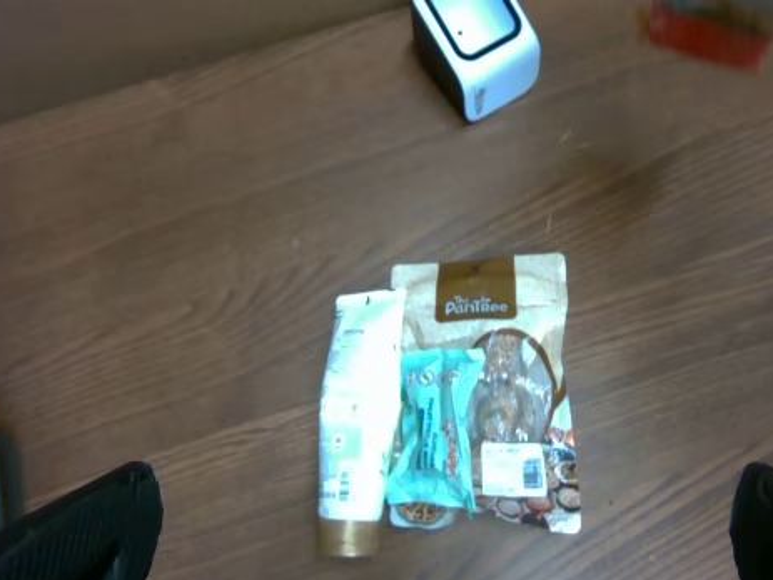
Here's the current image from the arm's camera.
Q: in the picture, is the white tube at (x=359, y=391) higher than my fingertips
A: yes
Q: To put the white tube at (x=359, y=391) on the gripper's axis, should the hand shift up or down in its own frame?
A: down
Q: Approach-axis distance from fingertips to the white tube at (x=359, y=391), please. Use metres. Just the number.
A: 0.297
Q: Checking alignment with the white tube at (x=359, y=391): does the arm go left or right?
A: left
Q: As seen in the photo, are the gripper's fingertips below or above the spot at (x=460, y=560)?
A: above
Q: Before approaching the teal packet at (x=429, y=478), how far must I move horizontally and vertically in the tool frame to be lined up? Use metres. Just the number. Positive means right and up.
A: -0.006, -0.236
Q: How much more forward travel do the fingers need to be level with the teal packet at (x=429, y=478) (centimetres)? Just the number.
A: 24.6
